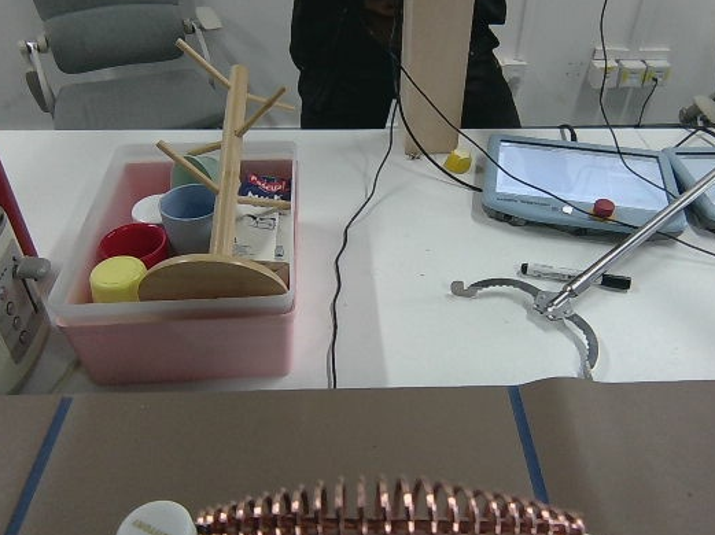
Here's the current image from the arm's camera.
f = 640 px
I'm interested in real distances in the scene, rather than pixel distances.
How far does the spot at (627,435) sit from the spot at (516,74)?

roughly 2120 millimeters

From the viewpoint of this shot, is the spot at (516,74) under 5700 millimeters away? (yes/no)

Yes

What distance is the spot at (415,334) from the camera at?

779 millimeters or so.

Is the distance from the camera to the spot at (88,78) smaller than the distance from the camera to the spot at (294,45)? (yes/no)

No

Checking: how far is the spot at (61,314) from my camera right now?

Maybe 637 millimeters.

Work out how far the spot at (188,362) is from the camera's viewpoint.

It's 691 millimeters away.

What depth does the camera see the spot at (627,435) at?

The spot at (627,435) sits about 543 millimeters away.

